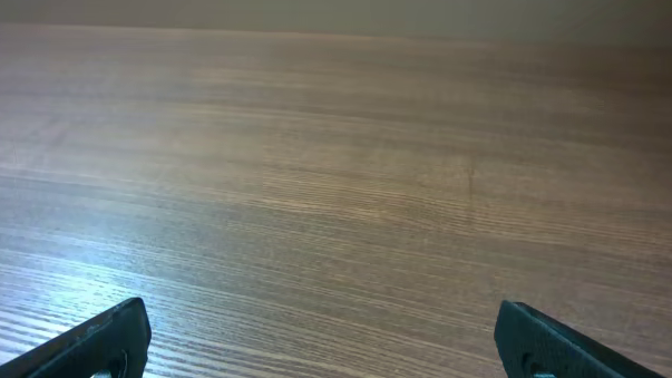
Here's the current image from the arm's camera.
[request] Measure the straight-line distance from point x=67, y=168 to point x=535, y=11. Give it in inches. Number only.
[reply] 24.4
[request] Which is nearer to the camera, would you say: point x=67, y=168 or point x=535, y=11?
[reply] point x=67, y=168
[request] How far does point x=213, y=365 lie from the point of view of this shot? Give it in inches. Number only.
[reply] 8.8
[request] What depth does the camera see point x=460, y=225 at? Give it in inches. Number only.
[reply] 11.7
